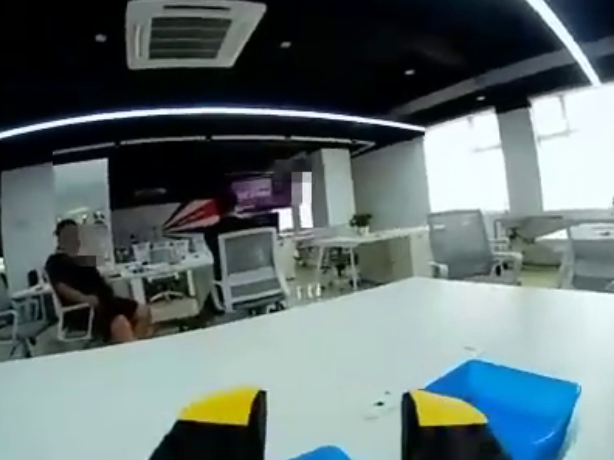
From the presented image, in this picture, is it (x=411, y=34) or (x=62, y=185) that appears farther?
(x=62, y=185)

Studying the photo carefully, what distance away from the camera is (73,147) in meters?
3.631

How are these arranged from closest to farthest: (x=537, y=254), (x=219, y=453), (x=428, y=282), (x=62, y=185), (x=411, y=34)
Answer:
(x=219, y=453)
(x=428, y=282)
(x=411, y=34)
(x=62, y=185)
(x=537, y=254)

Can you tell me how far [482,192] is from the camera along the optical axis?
4505 millimetres

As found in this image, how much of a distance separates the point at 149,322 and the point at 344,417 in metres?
2.442

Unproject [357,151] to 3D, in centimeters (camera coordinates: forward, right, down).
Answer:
(576.0, 90.1, -143.6)

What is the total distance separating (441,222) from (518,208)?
2.988 metres

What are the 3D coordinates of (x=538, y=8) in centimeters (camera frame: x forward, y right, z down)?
(161.9, 176.4, -178.6)

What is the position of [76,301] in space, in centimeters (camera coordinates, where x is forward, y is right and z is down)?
(182.1, -161.0, 46.7)

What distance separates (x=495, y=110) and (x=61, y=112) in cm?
569.2

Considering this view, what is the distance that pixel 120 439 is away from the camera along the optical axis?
327mm

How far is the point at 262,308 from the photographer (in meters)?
2.392

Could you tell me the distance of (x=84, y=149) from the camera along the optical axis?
3.787 metres

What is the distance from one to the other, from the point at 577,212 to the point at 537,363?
14.627ft

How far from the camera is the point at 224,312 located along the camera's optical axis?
8.051ft

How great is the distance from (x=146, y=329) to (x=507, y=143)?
5.141 metres

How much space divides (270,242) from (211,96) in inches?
72.09

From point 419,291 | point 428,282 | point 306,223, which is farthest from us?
point 306,223

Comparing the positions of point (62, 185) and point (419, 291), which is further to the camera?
point (62, 185)

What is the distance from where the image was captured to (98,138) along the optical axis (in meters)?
3.668

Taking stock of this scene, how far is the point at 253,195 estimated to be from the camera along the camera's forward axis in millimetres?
3065

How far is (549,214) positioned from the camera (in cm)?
369.5

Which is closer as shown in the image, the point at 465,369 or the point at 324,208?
the point at 465,369
